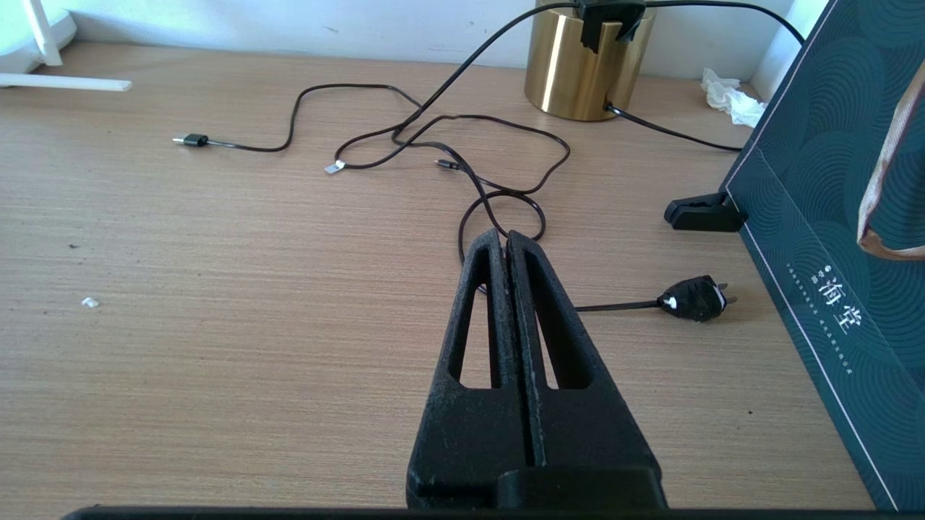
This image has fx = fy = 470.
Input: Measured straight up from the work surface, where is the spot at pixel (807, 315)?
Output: 2.1 centimeters
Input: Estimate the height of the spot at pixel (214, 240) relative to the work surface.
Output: 0.0 centimeters
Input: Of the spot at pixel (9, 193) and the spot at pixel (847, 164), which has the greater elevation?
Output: the spot at pixel (847, 164)
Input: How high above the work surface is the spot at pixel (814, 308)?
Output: 2.9 centimeters
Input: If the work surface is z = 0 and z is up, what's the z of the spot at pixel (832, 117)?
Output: 11.7 centimeters
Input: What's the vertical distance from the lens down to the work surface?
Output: 27.0 centimeters
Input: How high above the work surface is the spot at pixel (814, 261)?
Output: 4.7 centimeters
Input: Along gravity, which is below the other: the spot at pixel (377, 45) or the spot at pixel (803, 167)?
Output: the spot at pixel (377, 45)
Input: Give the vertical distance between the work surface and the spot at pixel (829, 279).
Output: 5.0 centimeters
